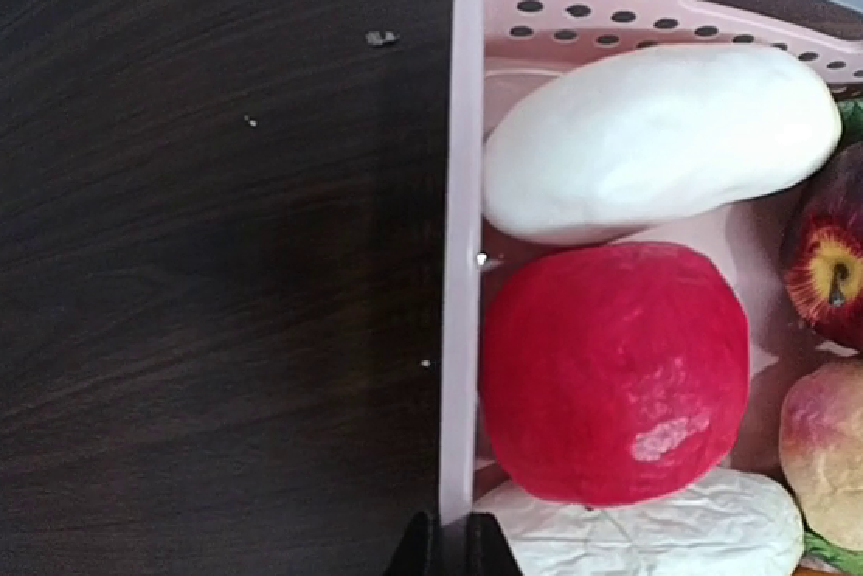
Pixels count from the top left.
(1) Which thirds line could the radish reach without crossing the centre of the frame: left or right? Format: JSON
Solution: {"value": "right"}
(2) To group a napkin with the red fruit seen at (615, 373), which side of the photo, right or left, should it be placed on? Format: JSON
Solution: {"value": "right"}
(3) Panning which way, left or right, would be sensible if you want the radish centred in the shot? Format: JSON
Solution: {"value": "right"}
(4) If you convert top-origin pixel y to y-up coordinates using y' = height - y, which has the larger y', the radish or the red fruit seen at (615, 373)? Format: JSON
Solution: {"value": "the radish"}
